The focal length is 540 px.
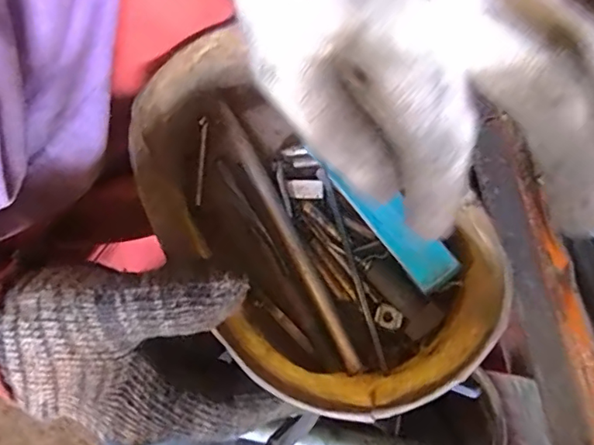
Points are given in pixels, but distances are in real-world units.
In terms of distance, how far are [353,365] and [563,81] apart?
0.170m

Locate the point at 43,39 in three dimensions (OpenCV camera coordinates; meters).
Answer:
(-0.101, -0.073, 0.214)

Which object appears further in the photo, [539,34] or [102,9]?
[102,9]

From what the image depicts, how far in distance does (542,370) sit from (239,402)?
22.3 cm

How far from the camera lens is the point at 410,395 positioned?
23.8cm

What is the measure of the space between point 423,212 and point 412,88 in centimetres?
5.3

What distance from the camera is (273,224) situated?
0.946 ft

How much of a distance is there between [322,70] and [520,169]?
0.157m

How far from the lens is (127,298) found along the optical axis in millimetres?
223

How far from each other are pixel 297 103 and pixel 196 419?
152 mm

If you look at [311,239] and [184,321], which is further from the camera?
[311,239]

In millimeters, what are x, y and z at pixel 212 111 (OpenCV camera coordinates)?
(-47, -63, 301)

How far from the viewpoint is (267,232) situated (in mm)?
289

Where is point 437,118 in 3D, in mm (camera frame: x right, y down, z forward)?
(44, -33, 168)

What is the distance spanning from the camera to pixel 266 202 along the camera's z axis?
0.289 meters

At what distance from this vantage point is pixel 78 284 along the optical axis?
0.741 ft

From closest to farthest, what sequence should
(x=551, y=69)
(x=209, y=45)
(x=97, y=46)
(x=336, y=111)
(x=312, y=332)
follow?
(x=551, y=69)
(x=336, y=111)
(x=97, y=46)
(x=209, y=45)
(x=312, y=332)

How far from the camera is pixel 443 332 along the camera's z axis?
0.891 ft

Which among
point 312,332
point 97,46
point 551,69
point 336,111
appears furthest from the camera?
point 312,332

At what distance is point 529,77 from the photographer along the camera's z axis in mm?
170

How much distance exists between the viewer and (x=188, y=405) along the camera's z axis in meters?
0.248

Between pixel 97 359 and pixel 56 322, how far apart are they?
0.076 ft

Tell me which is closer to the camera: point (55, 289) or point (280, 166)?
point (55, 289)
